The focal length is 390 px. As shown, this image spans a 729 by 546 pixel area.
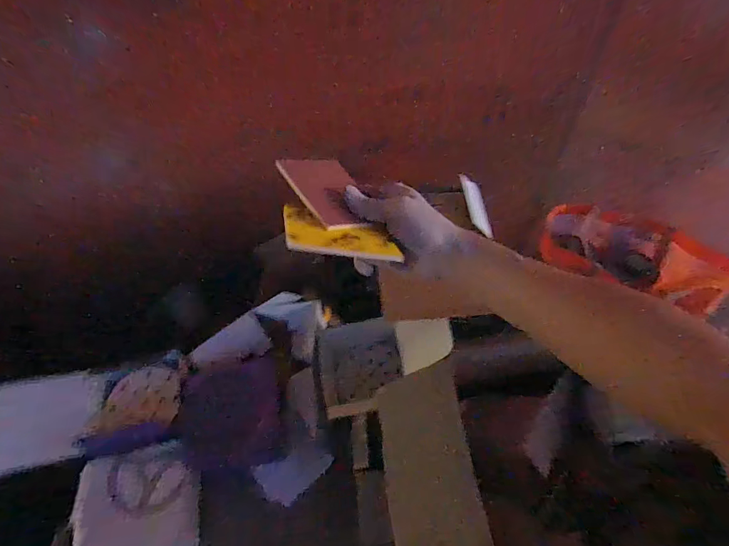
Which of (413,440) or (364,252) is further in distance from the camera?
(413,440)

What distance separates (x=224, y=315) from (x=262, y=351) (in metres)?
0.117

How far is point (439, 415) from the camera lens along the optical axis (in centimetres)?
56.4

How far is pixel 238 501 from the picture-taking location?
0.715m

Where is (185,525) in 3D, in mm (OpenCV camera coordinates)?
(-313, 441, 681)

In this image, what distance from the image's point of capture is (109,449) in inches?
27.18

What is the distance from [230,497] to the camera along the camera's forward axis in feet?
2.352

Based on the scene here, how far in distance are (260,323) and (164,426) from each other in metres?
0.268

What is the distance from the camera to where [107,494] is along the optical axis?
0.655 m

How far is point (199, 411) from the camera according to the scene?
0.770 meters

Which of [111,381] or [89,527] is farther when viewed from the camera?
[111,381]

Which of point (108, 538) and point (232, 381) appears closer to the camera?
point (108, 538)

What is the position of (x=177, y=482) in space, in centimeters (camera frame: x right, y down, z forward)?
(-33.9, 38.0, 70.7)

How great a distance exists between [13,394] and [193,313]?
339mm

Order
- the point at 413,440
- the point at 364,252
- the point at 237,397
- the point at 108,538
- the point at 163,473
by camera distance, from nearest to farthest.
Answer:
the point at 364,252
the point at 413,440
the point at 108,538
the point at 163,473
the point at 237,397

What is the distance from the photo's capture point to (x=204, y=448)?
0.748 m

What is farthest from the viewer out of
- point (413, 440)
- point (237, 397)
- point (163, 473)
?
point (237, 397)

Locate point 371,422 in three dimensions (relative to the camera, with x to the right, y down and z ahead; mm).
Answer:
(12, 258, 673)

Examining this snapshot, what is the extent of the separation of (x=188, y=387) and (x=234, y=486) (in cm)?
20.8

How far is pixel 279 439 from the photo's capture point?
0.762 meters

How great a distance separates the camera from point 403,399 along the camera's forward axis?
609 millimetres

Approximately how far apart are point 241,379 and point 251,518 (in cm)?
25.5

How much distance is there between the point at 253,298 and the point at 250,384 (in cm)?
19.3
